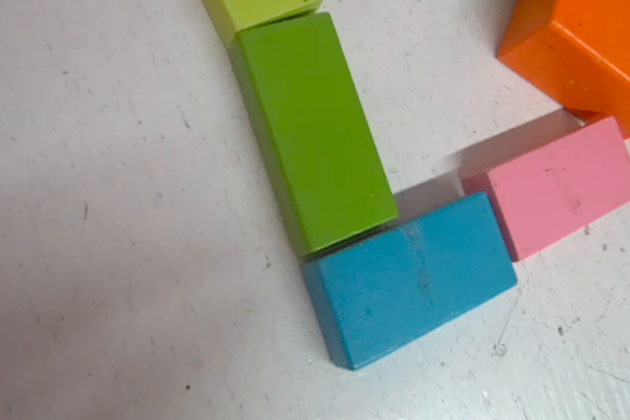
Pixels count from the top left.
[request] What is the longest dimension of the bottom blue block at <387, 288>? Reply in plain English.
[reply] Measured along its longest side, the bottom blue block at <387, 288> is about 6.0cm.
[request] With the gripper opened to 4cm, will the bottom blue block at <387, 288> fit between the fingers? Reply YES or NO.
[reply] YES
